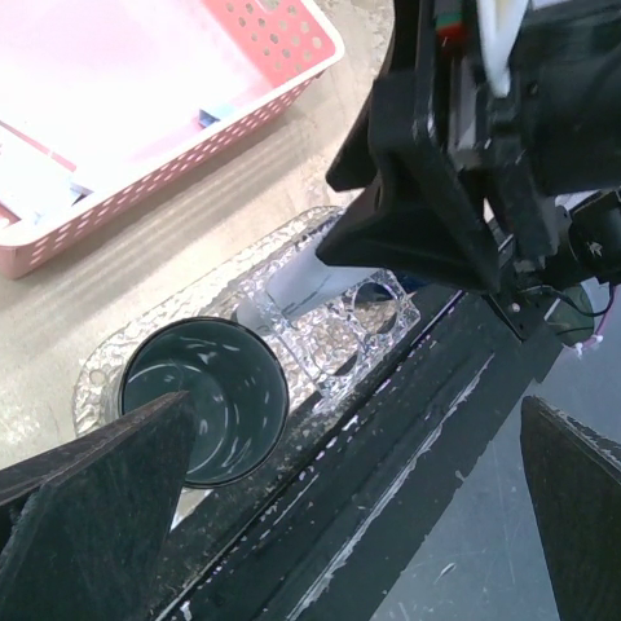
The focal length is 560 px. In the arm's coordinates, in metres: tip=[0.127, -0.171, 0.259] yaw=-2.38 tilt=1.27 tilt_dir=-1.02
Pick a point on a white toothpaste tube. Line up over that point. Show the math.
White toothpaste tube: pixel (12, 171)
Where the gripper would land: (146, 474)
Offset right in the image ≈ -0.108 m
Offset up in the image ≈ 0.171 m
Image right, in the arm's axes = (cos(yaw), sin(yaw)) = (cos(-2.38), sin(-2.38)) = (-0.724, -0.690)
Image up, in the arm's axes = (-sin(yaw), cos(yaw)) = (0.690, -0.724)
Move = offset right · image right + offset up · image up = -0.108 · (-0.724, -0.690) + 0.171 · (0.690, -0.724) = (0.196, -0.049) m
Goal = tip + move = (0.127, -0.171) + (0.196, -0.049) = (0.323, -0.220) m
Distance to move = √(0.196² + (-0.049)²) = 0.202 m
Lined up before the move (within 0.02 m)? 0.202 ≥ 0.02, so no
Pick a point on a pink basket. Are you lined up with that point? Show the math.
Pink basket: pixel (286, 48)
Where the gripper would land: (146, 474)
Offset right in the image ≈ 0.049 m
Offset up in the image ≈ 0.334 m
Image right, in the arm's axes = (cos(yaw), sin(yaw)) = (cos(-2.38), sin(-2.38)) = (-0.724, -0.690)
Image up, in the arm's axes = (-sin(yaw), cos(yaw)) = (0.690, -0.724)
Move = offset right · image right + offset up · image up = 0.049 · (-0.724, -0.690) + 0.334 · (0.690, -0.724) = (0.195, -0.276) m
Goal = tip + move = (0.127, -0.171) + (0.195, -0.276) = (0.322, -0.447) m
Distance to move = √(0.195² + (-0.276)²) = 0.338 m
Lined up (within 0.02 m)? 0.338 ≥ 0.02, so no
